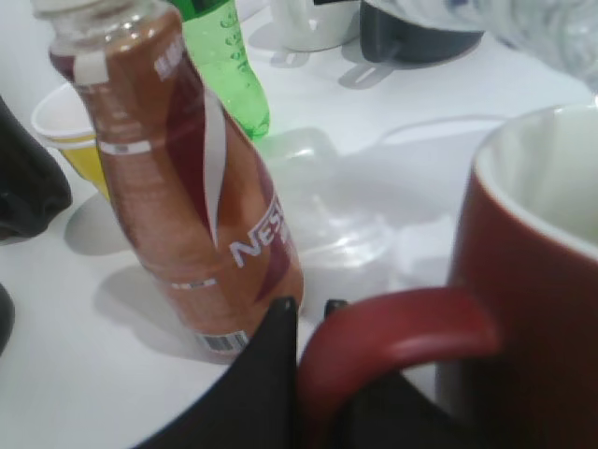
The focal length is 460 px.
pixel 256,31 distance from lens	0.477 metres.
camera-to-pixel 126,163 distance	0.137 metres.
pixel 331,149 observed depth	0.293 metres.
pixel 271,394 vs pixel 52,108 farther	Pixel 52,108.
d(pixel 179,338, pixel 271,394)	0.147 metres.
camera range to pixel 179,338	0.211 metres.
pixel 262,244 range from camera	0.163 metres.
